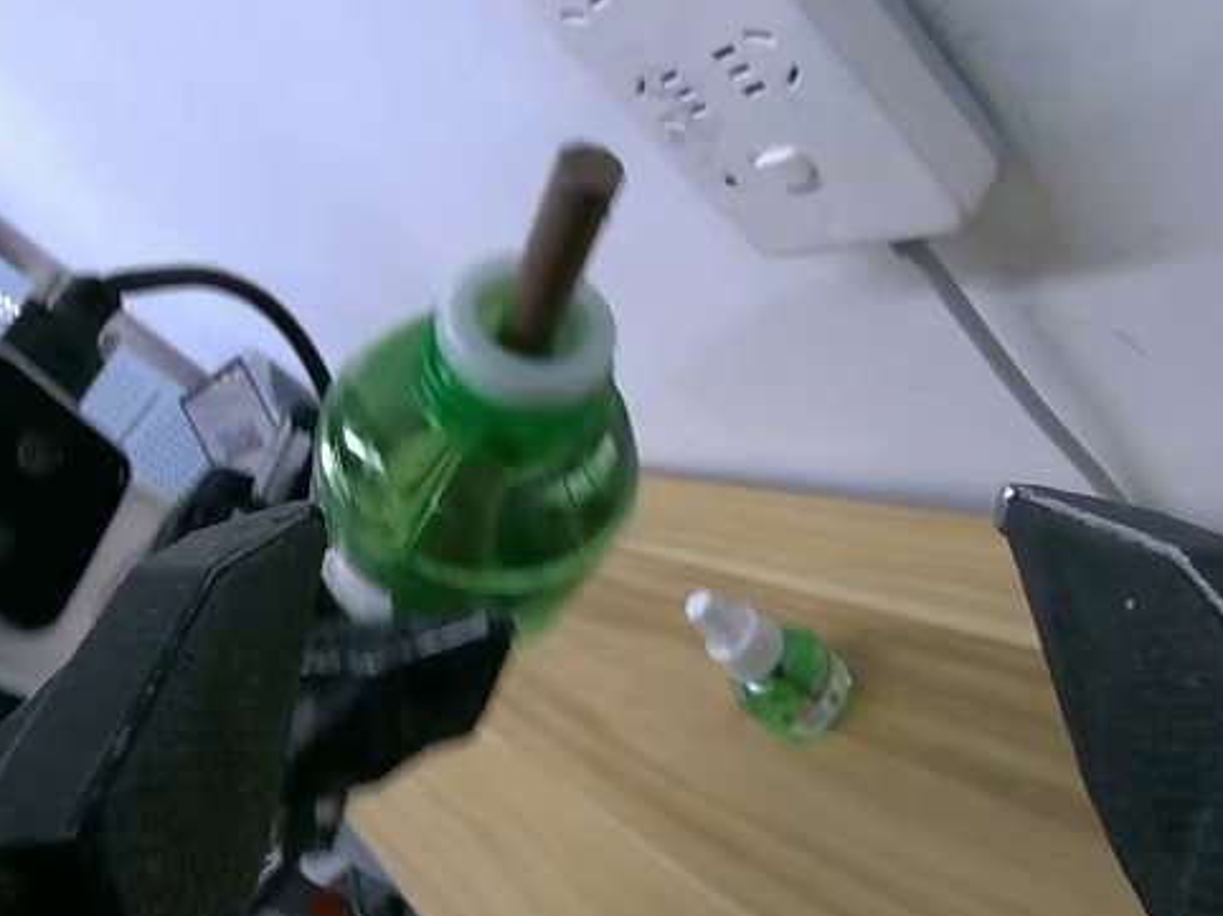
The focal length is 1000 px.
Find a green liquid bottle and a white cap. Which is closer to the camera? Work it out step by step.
Green liquid bottle: pixel (478, 470), depth ≈ 12.3 cm
White cap: pixel (744, 640), depth ≈ 40.5 cm
Depths: 12.3 < 40.5
Answer: green liquid bottle
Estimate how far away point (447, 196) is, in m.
0.499
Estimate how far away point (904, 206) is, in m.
0.265
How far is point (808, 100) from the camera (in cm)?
25.1
